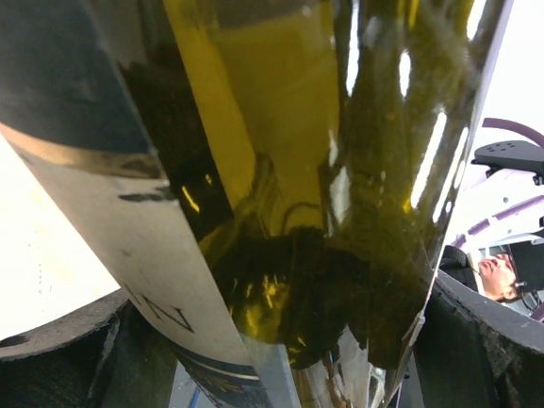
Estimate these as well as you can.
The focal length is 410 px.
**Question:** Compute the depth of pixel (305, 145) in camera coordinates. Reply in plain English.
**Answer:** 5.7 centimetres.

**Question:** How much distance lies between pixel (168, 331) and pixel (305, 145), point to point? Reply in plain English.
**Answer:** About 5.1 centimetres.

**Question:** For this image, determine the depth of pixel (244, 355). Reply in plain English.
**Answer:** Maybe 8.1 centimetres.

